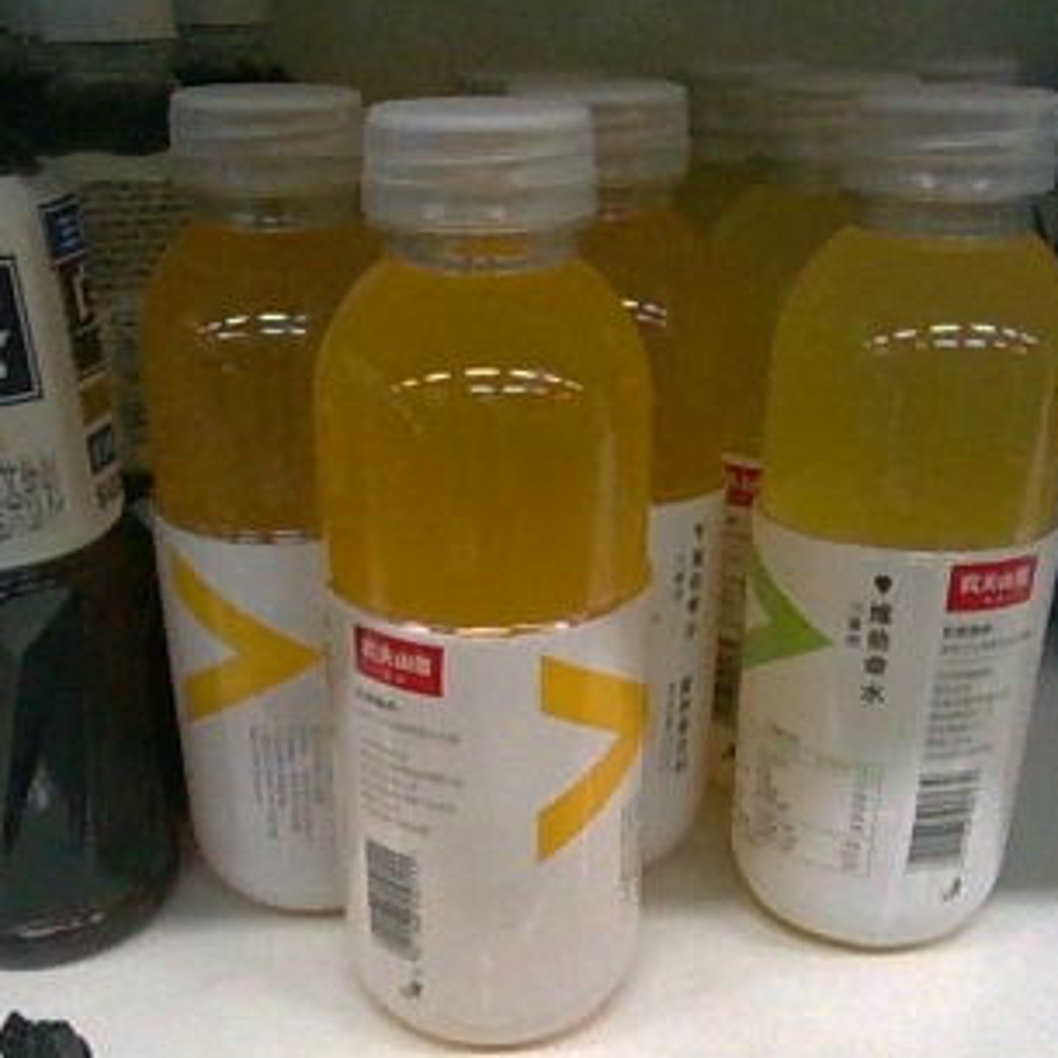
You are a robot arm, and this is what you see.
How far is the yellow juice bottles from where the picture was taken? 24.4 cm
need width of the yellow juice bottles 6.0 cm
how long is the yellow juice bottles 18.1 cm
